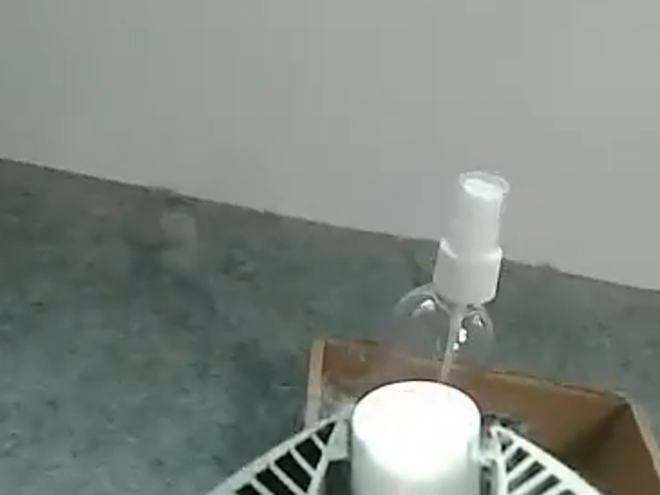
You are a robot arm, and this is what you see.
The point at (438, 279) sits 28.5 cm from the camera.
The point at (210, 215) sits 48.0 cm from the camera.
The point at (58, 302) sits 38.9 cm from the camera.
The point at (250, 338) sits 39.8 cm from the camera.
The point at (94, 87) sits 45.9 cm from the camera.
The point at (89, 109) sits 46.6 cm from the camera.
The segment joining the point at (380, 55) and the point at (89, 109) has a length of 16.2 cm.
